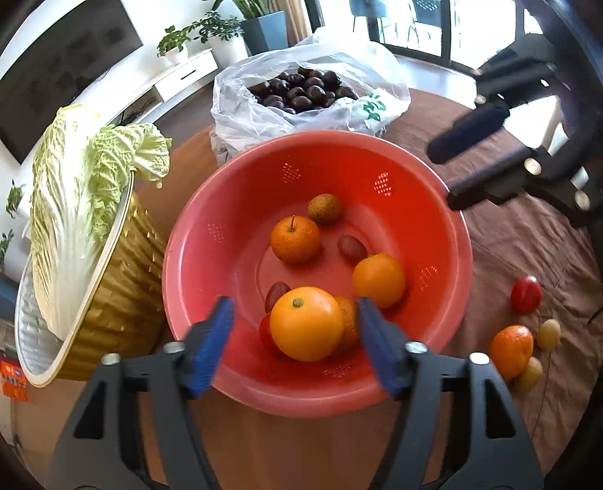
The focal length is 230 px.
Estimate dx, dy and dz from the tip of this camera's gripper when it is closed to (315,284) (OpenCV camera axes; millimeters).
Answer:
(16, -3, 43)

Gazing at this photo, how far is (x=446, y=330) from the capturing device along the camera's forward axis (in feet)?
0.285

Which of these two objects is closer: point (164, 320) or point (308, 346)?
point (308, 346)

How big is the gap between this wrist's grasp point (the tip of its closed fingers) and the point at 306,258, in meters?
0.049

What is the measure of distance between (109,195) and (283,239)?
13.5cm

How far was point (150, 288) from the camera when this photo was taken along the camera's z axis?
166 mm

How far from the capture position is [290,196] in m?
0.204

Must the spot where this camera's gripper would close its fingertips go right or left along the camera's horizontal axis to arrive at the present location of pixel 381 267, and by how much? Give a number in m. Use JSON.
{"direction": "right", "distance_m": 0.054}

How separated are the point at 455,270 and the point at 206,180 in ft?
0.607

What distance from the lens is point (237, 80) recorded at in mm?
236

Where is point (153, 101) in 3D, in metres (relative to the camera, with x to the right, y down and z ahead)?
(-1.139, -1.137, 1.375)

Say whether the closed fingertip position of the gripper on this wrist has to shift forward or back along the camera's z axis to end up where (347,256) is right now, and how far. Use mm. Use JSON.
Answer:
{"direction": "forward", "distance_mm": 40}

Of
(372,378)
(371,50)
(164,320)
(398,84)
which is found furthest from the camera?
(398,84)

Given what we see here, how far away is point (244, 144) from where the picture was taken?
19.9cm

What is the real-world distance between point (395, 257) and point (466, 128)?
10.6 cm

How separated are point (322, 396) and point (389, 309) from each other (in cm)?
8.1

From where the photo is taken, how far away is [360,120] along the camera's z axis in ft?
0.622

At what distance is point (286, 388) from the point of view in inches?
3.71

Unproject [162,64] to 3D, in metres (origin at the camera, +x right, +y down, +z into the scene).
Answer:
(-1.114, -1.498, 1.292)

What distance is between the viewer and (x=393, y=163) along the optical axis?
0.151 meters

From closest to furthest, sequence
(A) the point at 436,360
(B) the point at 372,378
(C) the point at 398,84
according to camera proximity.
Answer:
(A) the point at 436,360
(B) the point at 372,378
(C) the point at 398,84

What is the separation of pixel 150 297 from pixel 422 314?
0.198 meters

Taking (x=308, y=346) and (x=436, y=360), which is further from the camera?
(x=308, y=346)

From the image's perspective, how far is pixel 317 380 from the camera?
0.101 m

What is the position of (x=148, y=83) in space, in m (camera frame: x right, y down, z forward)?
(-1.136, -1.231, 1.228)

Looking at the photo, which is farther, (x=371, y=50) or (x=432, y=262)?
(x=371, y=50)

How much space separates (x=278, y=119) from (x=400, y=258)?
162mm
